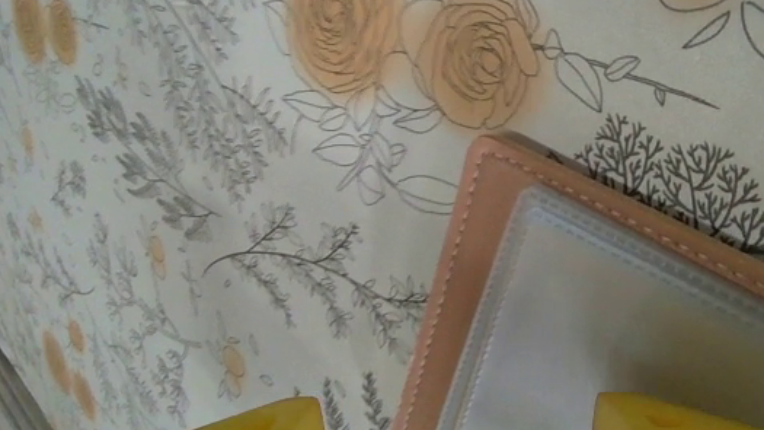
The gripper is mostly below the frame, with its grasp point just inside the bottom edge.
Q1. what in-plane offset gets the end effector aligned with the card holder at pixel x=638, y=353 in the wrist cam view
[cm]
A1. Correction is 3.1 centimeters right and 0.8 centimeters up.

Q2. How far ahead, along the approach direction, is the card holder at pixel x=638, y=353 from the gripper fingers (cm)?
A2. It's 0.7 centimeters.

